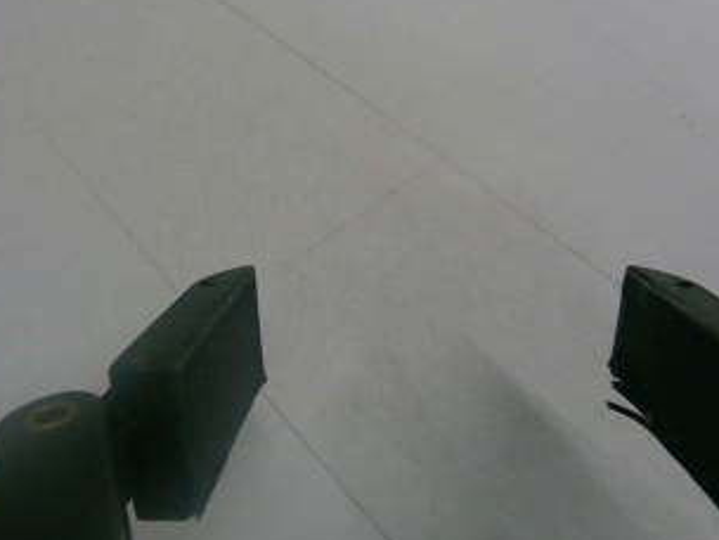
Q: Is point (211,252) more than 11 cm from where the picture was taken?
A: Yes
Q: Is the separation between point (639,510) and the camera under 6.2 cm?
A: No
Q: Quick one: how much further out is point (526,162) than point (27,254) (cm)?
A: 2.5 cm
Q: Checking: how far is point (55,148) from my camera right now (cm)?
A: 16.1 cm
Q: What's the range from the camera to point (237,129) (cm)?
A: 16.9 cm
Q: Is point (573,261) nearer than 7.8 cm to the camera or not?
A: No
